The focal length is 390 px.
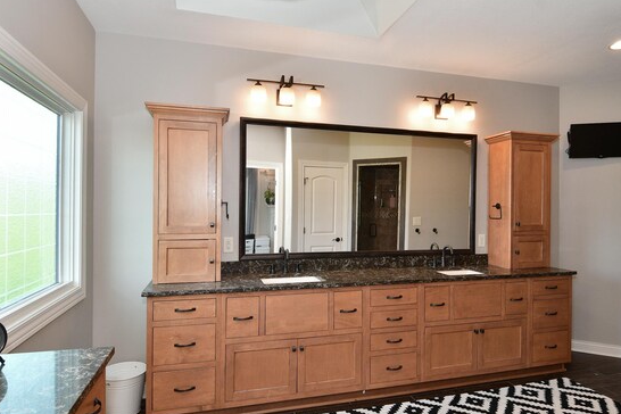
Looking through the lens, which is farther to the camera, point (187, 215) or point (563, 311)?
point (563, 311)

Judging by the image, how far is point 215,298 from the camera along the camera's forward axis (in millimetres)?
2497

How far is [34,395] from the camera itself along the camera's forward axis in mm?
1068

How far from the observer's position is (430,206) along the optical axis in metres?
3.49

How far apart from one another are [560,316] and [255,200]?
9.00 feet

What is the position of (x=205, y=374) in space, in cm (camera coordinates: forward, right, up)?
(246, -67, -107)

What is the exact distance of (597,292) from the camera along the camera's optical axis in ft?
12.3

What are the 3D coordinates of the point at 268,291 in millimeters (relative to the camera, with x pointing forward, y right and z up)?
(2574, -275, -566)

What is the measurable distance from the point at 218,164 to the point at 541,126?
321 cm

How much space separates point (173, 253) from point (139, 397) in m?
0.99

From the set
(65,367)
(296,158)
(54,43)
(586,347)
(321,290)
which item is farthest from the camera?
(586,347)

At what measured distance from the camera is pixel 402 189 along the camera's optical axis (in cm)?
339

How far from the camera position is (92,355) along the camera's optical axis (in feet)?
4.43

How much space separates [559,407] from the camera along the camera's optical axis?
2640 millimetres

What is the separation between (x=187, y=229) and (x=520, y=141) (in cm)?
290

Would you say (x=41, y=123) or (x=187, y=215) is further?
(x=187, y=215)

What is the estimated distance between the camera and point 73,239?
253cm

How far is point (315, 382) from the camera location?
8.63 feet

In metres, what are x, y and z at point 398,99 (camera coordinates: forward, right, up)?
(3.46, 0.79, 0.96)

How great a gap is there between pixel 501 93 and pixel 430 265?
5.98 feet

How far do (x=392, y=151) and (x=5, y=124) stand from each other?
105 inches

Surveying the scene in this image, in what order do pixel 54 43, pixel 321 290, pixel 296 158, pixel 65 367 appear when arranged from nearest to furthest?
pixel 65 367 < pixel 54 43 < pixel 321 290 < pixel 296 158
